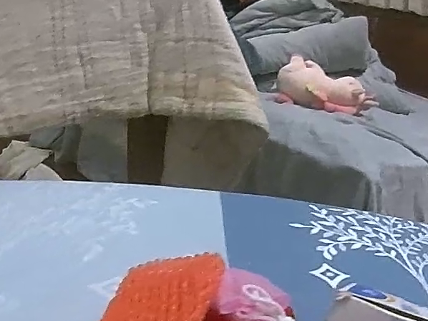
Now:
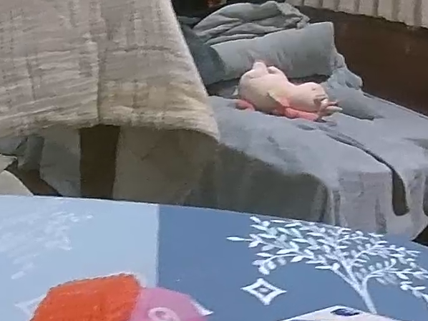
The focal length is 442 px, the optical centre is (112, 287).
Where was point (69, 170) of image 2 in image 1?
[109, 162]
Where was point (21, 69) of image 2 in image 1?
[72, 58]
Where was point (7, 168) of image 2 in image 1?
[43, 161]
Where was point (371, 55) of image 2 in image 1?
[404, 50]
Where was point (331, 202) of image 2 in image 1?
[374, 195]
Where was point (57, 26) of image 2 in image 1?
[107, 16]
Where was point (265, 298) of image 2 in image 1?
[332, 282]
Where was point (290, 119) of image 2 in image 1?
[329, 113]
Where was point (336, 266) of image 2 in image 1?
[393, 253]
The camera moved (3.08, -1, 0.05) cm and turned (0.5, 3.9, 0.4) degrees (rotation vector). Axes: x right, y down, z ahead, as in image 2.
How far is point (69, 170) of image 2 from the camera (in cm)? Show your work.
Same point in image 1: (109, 162)
Lens distortion: small
Corrected for the turn = (109, 162) rotated by (-0.5, -3.9, -0.4) degrees = (78, 166)
Parallax in x = 78 - 69 = 9 px, too small to triangulate
Depth: about 172.0 cm
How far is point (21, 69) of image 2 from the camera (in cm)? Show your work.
Same point in image 1: (72, 58)
Lens distortion: too large to triangulate
Depth: about 54.0 cm
